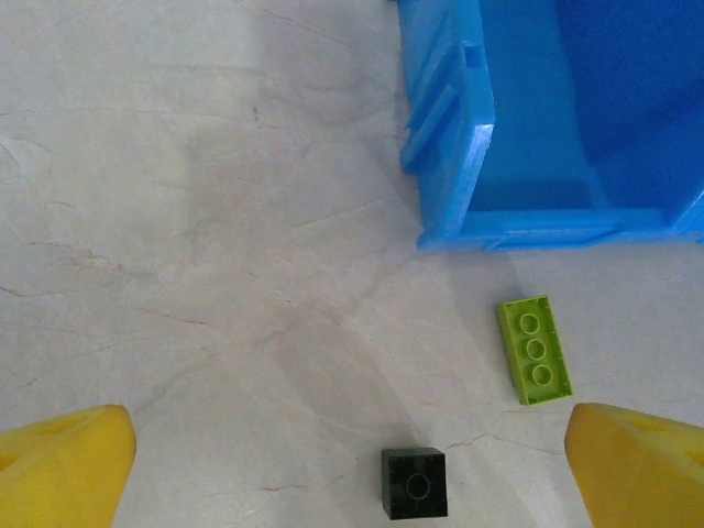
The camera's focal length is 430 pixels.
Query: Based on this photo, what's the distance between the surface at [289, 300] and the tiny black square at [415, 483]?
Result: 4.9 inches
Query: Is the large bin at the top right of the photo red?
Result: No, it is blue.
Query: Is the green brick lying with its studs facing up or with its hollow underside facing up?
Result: Hollow underside facing up.
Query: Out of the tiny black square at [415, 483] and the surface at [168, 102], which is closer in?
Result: the tiny black square at [415, 483]
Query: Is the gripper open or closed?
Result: The gripper is open.
